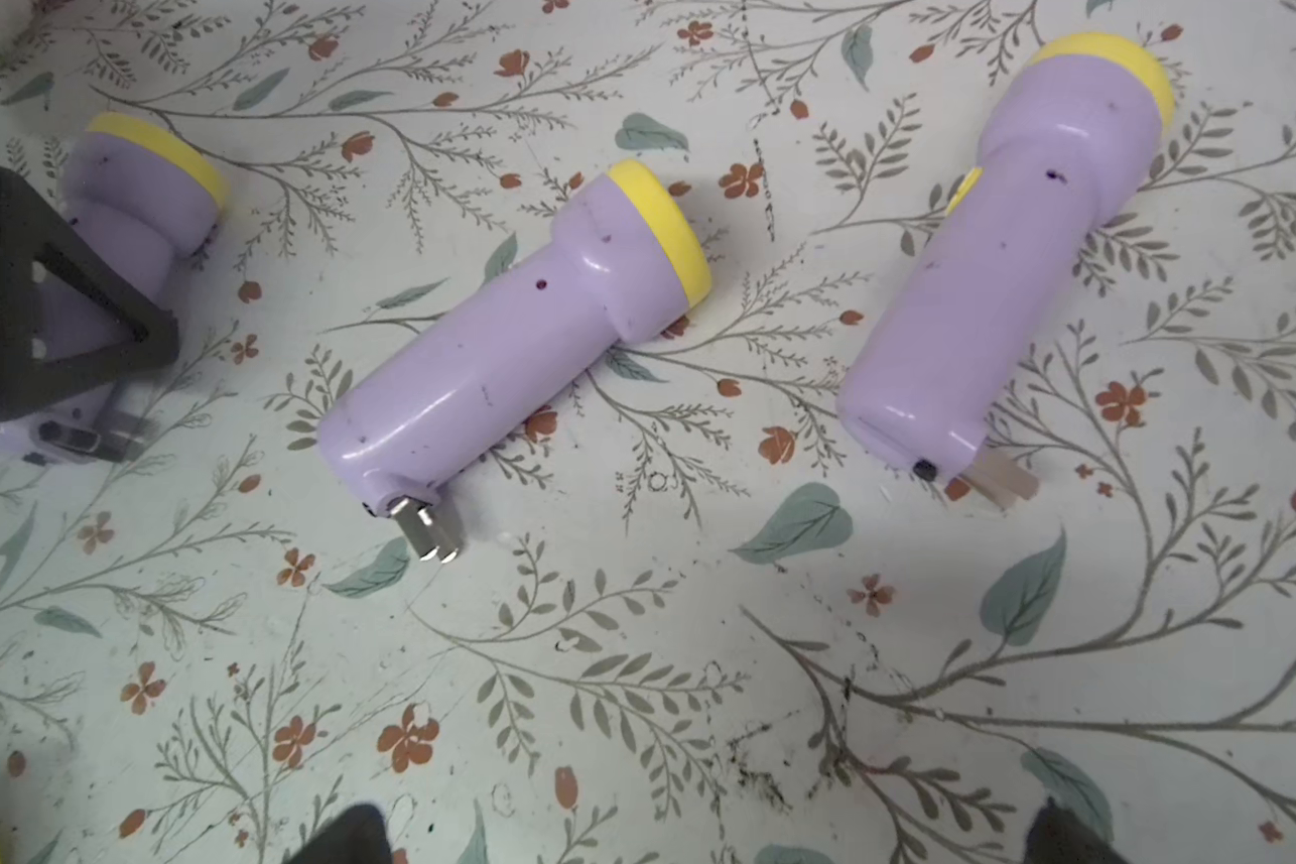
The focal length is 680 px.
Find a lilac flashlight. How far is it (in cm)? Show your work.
Position in the image: (1069, 139)
Endpoints: (924, 479), (1087, 33)
Size in pixels = sqrt((1087 - 924)^2 + (479 - 33)^2) = 475 px
Actual size ≈ 12.5 cm
Depth = focal length * actual size / size in pixels = 680 * 12.5 / 475 = 17.9 cm
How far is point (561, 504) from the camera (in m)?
0.208
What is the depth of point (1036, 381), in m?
0.198
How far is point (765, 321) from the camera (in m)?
0.223
